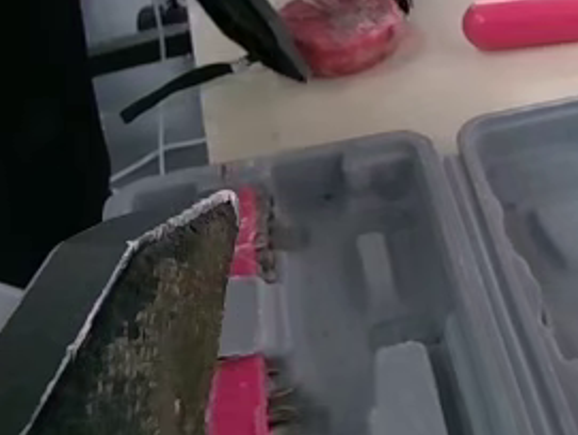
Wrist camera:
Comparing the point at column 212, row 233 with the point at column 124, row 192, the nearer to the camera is the point at column 212, row 233.
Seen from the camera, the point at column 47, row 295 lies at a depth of 7 centimeters.
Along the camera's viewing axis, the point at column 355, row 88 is 37 centimeters out.
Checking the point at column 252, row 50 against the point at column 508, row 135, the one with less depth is the point at column 508, row 135.
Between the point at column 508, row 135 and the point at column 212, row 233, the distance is 23 centimeters.
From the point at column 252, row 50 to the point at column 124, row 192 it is 10 centimeters.
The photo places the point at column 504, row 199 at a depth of 29 centimeters.
